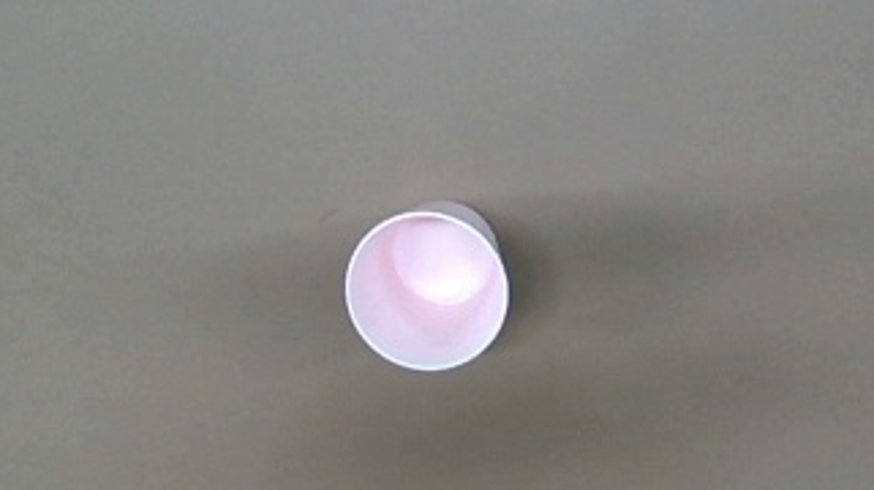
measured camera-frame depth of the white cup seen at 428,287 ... 56.7 cm
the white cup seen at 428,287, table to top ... 6.3 cm
